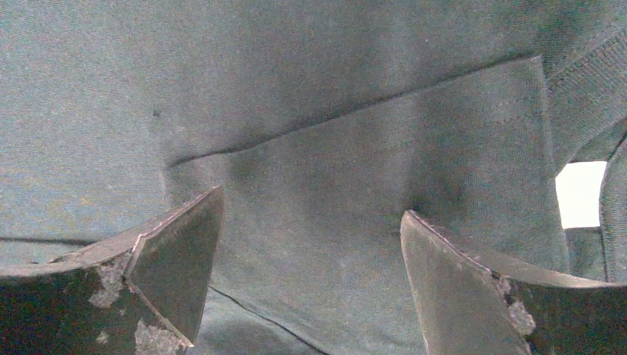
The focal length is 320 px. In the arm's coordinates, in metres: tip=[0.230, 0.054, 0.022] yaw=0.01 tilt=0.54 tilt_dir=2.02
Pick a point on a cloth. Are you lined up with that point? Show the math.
Cloth: pixel (355, 185)
Going straight down, the gripper lands at: (315, 203)
Error right in the picture ~ 0.020 m
Error up in the picture ~ 0.012 m
Picture right, in the arm's axes = (cos(yaw), sin(yaw)) = (cos(0.01), sin(0.01)) = (1.000, 0.010)
Picture up, in the arm's axes = (-sin(yaw), cos(yaw)) = (-0.010, 1.000)
Move = error right * picture right + error up * picture up = 0.020 * (1.000, 0.010) + 0.012 * (-0.010, 1.000) = (0.020, 0.012) m
Goal = tip + move = (0.230, 0.054) + (0.020, 0.012) = (0.250, 0.066) m
Distance to move = sqrt(0.020**2 + 0.012**2) = 0.023 m
Lined up (within 0.02 m)? 0.023 >= 0.02, so no
